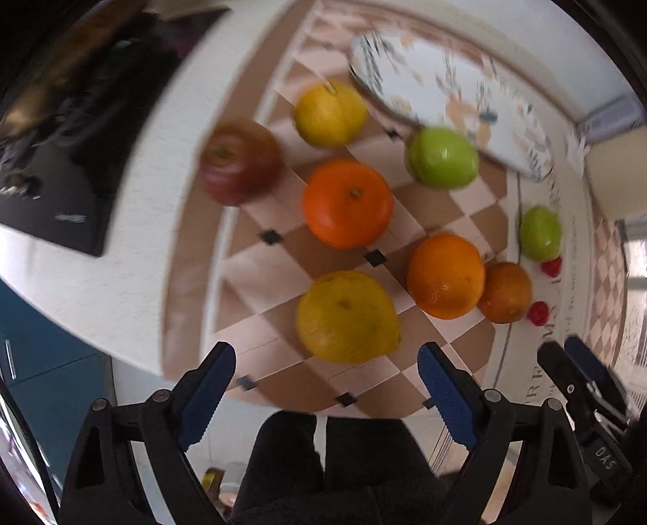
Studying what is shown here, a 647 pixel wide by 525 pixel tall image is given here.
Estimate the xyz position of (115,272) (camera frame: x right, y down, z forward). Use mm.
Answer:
(-221, -1, 191)

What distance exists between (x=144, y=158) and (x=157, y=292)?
0.493ft

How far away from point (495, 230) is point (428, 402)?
200 mm

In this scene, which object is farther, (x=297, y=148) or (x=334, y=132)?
(x=297, y=148)

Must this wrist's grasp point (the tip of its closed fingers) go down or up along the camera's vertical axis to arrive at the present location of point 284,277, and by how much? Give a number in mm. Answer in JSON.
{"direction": "up", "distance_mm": 32}

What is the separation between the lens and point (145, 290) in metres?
0.195

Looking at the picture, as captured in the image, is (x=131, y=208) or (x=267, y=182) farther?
(x=131, y=208)

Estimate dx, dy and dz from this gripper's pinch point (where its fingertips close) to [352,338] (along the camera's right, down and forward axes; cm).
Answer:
(1.7, 0.5, 2.0)

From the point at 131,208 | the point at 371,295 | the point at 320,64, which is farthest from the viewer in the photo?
the point at 320,64

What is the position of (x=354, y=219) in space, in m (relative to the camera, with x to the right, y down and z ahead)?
(0.020, -0.038, 0.169)

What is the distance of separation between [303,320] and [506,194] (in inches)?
10.83

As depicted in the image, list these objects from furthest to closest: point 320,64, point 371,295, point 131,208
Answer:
point 320,64 > point 131,208 > point 371,295

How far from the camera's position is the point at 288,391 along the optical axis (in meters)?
0.203

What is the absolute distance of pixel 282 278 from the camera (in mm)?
206

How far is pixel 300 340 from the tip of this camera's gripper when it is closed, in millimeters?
81

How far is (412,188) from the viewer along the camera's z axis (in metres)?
0.219

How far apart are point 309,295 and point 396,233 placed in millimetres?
104

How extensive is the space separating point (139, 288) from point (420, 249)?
0.855 ft

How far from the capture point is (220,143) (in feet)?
0.478

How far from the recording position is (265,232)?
0.206 metres

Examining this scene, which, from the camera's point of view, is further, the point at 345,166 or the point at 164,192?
the point at 164,192

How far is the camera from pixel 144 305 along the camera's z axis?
0.194 metres

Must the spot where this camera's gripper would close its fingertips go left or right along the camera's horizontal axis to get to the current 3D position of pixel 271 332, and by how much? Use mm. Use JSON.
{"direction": "left", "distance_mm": 45}

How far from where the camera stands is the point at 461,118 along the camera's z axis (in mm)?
221

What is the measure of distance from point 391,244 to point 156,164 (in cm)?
25.3

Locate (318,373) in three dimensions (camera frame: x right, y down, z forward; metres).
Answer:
(-0.006, 0.088, 0.206)

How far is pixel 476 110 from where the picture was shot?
0.730 ft
